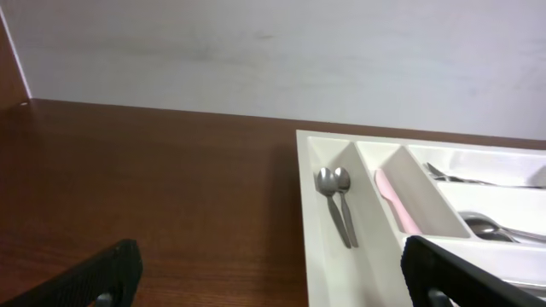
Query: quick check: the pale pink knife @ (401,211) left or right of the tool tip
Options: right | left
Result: right
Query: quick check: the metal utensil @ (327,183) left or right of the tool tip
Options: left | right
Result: right
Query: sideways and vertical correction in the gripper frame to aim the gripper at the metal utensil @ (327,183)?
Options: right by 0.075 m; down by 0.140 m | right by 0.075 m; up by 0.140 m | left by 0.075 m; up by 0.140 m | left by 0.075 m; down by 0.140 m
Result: right by 0.075 m; down by 0.140 m
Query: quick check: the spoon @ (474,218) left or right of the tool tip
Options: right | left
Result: right
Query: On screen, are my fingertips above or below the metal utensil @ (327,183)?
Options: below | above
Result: below
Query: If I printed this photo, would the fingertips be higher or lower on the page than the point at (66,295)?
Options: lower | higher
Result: higher
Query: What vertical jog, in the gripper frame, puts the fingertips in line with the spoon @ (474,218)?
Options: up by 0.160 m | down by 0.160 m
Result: down by 0.160 m
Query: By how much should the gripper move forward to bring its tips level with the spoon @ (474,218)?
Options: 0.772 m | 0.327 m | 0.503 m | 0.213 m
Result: 0.213 m
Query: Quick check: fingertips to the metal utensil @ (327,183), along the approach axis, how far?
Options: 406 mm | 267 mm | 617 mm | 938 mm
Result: 267 mm
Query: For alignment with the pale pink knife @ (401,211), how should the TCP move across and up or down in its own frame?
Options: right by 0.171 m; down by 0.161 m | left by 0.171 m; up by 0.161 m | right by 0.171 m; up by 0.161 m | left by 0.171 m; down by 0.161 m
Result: right by 0.171 m; down by 0.161 m
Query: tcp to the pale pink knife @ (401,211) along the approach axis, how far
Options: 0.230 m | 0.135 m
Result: 0.230 m
